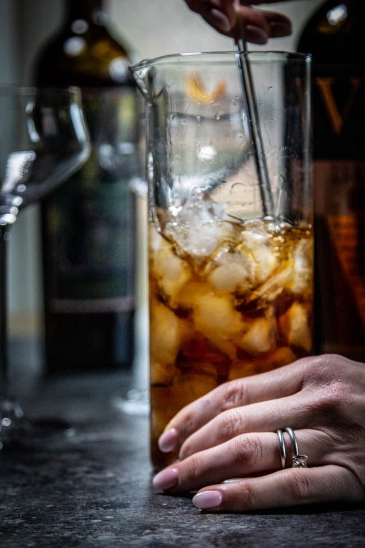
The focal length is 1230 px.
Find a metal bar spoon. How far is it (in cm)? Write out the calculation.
Position in the image: (253, 123)
Edges: (238, 17), (270, 216)
Apparent span = √((270 − 238)² + (216 − 17)²) = 202 px
Real span ≈ 8.5 cm
Depth = focal length × real span / apparent span = 1230 × 8.5 / 202 = 51.8 cm
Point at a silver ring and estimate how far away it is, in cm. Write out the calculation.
Position in the image: (295, 450)
Edges: (288, 426), (302, 467)
Apparent span = √((302 − 288)² + (467 − 426)²) = 43 px
Real span ≈ 1.7 cm
Depth = focal length × real span / apparent span = 1230 × 1.7 / 43 = 48.6 cm
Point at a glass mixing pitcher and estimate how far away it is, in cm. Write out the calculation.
Position in the image: (227, 220)
Edges: (165, 465), (235, 51)
Apparent span = √((235 − 165)² + (465 − 51)²) = 420 px
Real span ≈ 17.9 cm
Depth = focal length × real span / apparent span = 1230 × 17.9 / 420 = 52.4 cm
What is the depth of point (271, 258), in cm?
52.6
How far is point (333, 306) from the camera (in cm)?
61.2
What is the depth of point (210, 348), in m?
0.53
